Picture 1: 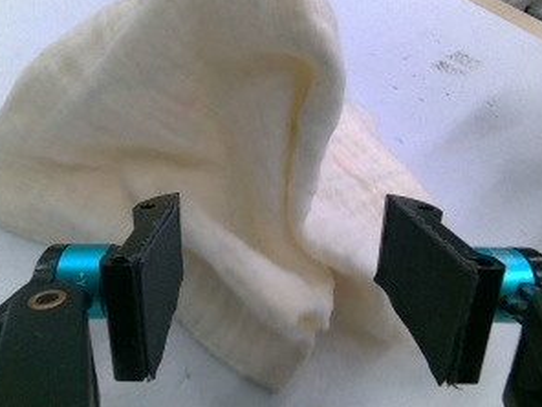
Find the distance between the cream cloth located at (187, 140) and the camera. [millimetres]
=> About 115 mm
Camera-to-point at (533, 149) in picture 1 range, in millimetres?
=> About 277 mm
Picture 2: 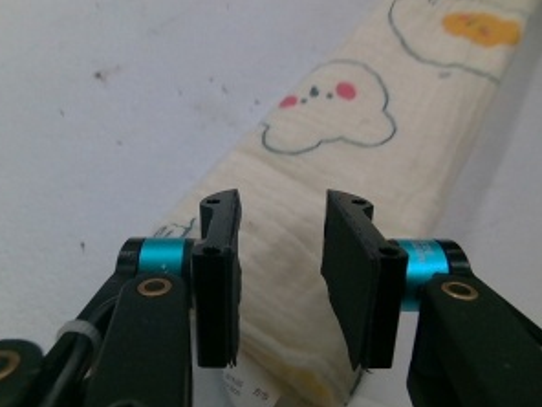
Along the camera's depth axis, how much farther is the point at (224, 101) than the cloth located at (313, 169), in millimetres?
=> About 47 mm
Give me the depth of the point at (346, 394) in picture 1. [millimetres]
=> About 144 mm
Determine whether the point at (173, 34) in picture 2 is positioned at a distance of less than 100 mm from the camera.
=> No
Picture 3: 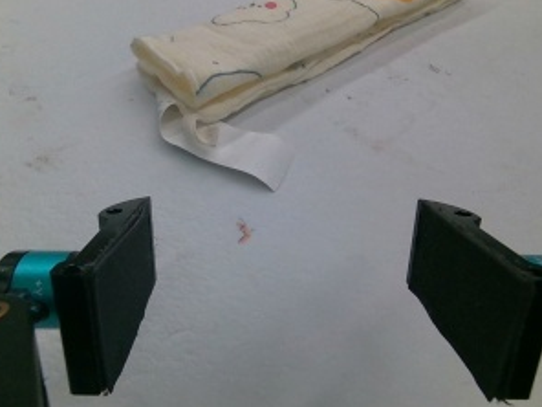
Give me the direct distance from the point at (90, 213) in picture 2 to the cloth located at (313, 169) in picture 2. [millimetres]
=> About 82 mm
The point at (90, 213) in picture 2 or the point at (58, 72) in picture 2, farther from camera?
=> The point at (58, 72) in picture 2
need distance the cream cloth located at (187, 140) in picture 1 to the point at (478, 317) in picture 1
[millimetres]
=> About 84 mm
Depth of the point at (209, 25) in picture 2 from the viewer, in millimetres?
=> About 212 mm
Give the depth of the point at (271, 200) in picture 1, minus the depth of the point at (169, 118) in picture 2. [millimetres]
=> -61 mm
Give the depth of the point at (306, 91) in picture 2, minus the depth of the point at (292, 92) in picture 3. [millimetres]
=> -85 mm
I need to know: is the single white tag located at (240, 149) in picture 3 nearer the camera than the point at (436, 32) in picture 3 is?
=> Yes
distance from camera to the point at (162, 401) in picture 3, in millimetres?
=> About 128 mm
